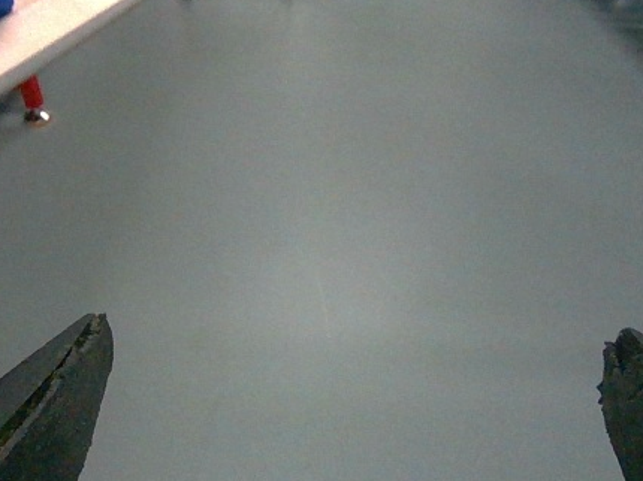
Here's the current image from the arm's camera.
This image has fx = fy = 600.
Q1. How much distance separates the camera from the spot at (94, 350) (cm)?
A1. About 9.1 cm.

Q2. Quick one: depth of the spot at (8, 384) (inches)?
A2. I'd estimate 3.1 in.

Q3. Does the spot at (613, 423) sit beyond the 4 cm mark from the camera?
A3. yes

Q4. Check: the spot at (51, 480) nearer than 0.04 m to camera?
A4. no

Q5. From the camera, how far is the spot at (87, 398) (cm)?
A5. It's roughly 9.0 cm from the lens.

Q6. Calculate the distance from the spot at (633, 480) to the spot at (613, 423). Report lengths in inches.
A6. Close to 0.4 in.

